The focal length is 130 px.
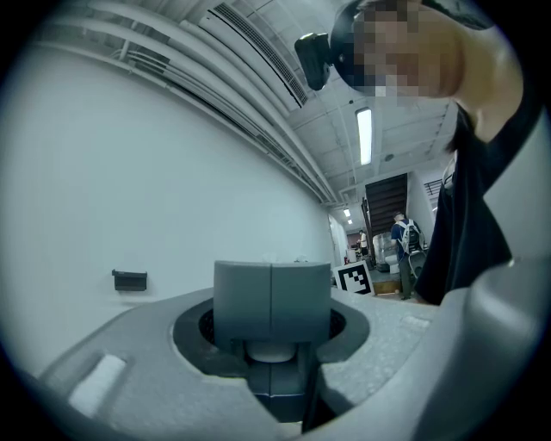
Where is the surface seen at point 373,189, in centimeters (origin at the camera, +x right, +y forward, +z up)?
(284.4, 307.9, 78.8)

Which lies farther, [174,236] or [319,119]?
[319,119]

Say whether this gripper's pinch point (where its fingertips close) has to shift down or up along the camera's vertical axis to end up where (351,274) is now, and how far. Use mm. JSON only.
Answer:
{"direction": "down", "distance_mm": 41}

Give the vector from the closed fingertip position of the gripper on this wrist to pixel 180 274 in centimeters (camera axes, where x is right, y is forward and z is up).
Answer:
(-54.7, 52.9, -28.0)

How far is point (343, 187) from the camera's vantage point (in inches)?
130.70

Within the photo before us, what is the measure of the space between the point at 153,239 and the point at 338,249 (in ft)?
16.404

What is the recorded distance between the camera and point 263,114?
1.197 metres

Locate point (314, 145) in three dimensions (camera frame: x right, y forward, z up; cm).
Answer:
(72.3, 197.9, 123.5)

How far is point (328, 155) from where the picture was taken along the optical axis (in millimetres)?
2207

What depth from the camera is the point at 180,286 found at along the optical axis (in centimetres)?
61.8

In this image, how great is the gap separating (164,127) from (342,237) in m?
5.778

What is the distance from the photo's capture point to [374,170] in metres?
2.393

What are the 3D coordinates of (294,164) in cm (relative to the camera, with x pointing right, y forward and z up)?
(37.9, 204.8, 89.4)

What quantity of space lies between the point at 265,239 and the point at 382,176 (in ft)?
10.299

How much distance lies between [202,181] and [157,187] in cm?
33.2

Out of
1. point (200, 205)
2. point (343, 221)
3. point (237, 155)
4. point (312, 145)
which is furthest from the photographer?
point (343, 221)

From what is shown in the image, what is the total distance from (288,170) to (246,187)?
987 millimetres

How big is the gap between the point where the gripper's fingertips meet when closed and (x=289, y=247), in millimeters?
1638

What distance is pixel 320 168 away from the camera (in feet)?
8.450

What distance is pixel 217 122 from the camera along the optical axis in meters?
1.130

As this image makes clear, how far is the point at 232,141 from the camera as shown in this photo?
1271 mm

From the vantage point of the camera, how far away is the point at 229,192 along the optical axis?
109.8 cm

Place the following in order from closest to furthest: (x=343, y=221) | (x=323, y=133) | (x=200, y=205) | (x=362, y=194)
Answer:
(x=200, y=205)
(x=323, y=133)
(x=362, y=194)
(x=343, y=221)

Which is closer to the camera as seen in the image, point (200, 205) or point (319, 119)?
point (200, 205)

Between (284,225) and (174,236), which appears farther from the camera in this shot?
(284,225)

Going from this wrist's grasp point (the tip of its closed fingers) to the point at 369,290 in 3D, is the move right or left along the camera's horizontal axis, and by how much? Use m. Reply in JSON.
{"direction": "right", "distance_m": 0.155}

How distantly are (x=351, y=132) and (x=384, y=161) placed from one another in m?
1.190
